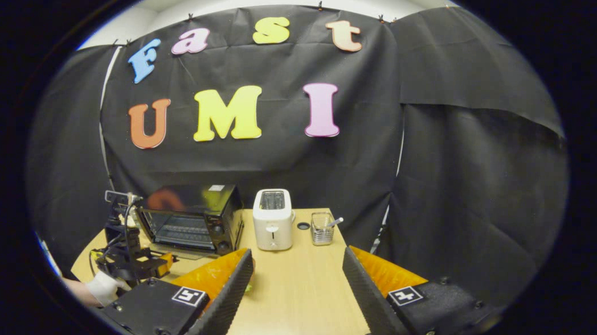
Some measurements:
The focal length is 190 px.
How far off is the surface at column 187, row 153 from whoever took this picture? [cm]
83.6 centimetres.
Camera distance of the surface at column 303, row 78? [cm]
81.2 centimetres.
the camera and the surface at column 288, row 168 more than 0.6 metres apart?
Yes.
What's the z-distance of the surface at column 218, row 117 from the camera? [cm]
83.0 centimetres.
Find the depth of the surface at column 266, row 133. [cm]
86.3 centimetres.
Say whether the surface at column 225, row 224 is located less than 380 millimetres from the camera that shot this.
No.
